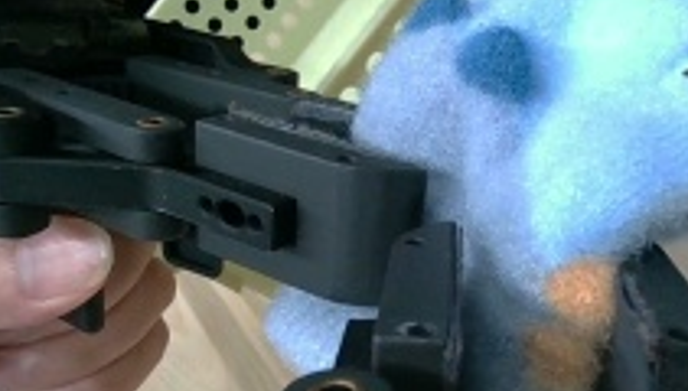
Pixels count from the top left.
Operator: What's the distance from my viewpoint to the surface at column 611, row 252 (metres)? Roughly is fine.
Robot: 0.08 metres
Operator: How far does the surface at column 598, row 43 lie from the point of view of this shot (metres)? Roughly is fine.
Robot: 0.10 metres
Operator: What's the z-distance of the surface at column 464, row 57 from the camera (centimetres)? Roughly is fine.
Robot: 12 centimetres
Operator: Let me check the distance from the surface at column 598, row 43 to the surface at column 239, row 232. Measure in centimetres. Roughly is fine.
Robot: 7 centimetres
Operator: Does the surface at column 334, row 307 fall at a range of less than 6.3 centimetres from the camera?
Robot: no
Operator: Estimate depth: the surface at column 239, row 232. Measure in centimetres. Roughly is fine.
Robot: 12 centimetres
